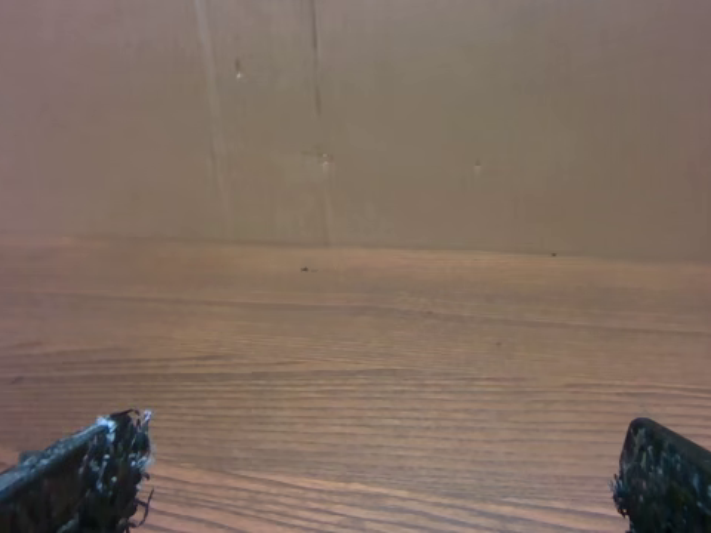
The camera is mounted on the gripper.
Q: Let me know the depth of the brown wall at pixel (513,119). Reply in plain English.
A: From the viewpoint of this photo, the brown wall at pixel (513,119) is 0.546 m away.
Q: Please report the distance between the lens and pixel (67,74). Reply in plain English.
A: Relative to the camera, pixel (67,74) sits at a depth of 0.641 m.
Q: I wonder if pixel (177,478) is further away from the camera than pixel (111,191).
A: no
